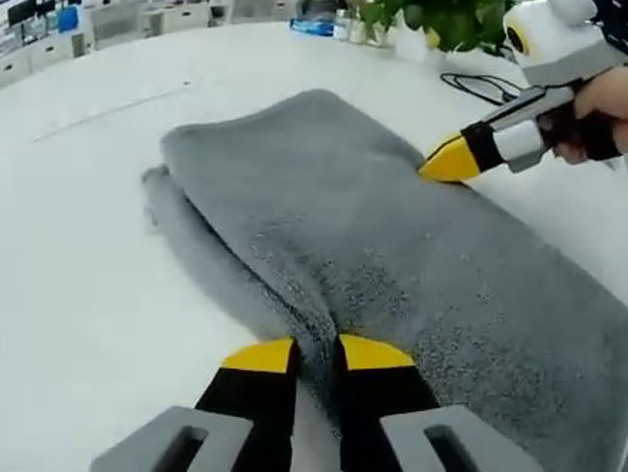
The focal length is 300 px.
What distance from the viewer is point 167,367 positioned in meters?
0.116

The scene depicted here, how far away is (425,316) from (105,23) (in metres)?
2.740

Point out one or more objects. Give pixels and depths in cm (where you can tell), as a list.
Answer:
- black cable (482, 85)
- white table (43, 241)
- potted plant (447, 0): 42.1 cm
- grey towel (411, 241): 15.7 cm

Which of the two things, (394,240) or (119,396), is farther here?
(394,240)

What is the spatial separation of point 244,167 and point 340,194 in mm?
66

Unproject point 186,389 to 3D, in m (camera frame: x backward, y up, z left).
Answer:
(-0.111, -0.068, 0.056)

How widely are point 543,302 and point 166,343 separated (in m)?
0.197

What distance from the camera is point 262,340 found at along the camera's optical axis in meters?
0.123

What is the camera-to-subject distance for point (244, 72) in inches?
15.63

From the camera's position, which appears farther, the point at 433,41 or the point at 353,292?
the point at 433,41

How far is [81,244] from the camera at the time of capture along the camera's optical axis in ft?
0.505

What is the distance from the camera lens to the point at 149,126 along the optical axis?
0.263 metres

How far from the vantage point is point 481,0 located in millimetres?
402

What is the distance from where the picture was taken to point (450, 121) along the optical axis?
1.119ft

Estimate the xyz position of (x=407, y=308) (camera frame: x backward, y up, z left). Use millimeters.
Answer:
(-130, -34, -42)

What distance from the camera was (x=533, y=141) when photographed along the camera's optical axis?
0.145 metres

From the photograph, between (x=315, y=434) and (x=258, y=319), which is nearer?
(x=315, y=434)

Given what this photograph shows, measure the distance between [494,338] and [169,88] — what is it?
1.433ft
